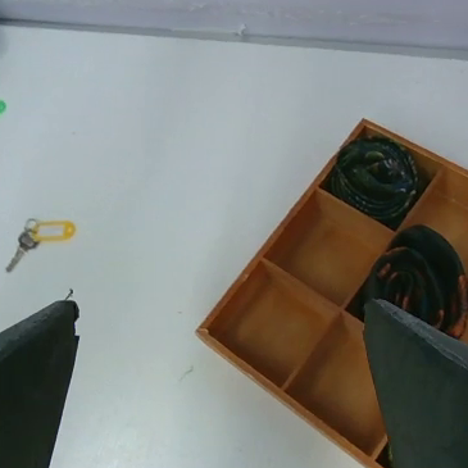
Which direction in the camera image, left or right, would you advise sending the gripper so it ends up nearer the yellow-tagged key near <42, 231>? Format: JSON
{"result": "left"}

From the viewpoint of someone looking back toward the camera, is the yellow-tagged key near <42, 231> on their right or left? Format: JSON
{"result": "right"}

